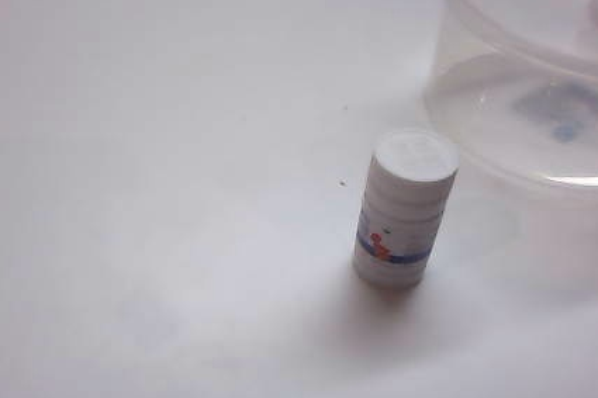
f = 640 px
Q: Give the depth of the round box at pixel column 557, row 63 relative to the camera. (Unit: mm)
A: roughly 285 mm
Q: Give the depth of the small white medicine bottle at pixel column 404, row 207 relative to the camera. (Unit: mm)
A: roughly 240 mm
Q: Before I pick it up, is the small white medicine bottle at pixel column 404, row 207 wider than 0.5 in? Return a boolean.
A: true
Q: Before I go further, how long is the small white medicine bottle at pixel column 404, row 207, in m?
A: roughly 0.070 m
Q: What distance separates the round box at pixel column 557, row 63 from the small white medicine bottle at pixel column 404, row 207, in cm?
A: roughly 11.0 cm
